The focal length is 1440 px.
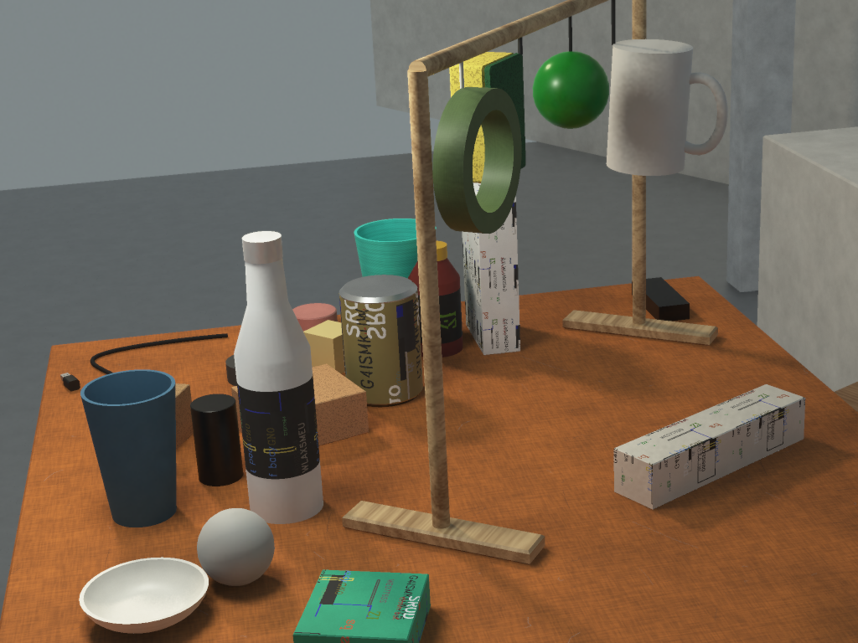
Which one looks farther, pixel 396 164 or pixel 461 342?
pixel 396 164

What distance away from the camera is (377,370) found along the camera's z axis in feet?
4.415

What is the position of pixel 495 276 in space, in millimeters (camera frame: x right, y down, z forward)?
(67, -45, 1447)

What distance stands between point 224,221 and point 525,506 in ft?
13.408

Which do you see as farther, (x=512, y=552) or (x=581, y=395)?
(x=581, y=395)

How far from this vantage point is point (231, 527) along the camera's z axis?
1.040 metres

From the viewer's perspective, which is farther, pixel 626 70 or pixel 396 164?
pixel 396 164

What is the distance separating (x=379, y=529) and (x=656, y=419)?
1.031 feet

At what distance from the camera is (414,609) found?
0.971 m

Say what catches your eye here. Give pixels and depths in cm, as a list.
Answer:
- cup (135, 443): 112.6 cm

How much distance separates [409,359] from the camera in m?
1.353

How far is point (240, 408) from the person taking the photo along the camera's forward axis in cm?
113.7

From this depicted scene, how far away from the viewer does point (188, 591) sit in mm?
1046

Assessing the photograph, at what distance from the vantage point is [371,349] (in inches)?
52.72

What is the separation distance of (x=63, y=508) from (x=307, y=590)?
262 millimetres

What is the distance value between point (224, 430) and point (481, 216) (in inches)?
12.12

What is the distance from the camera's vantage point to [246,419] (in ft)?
3.714

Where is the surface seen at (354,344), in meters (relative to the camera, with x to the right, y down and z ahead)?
(-0.069, 0.022, 1.346)
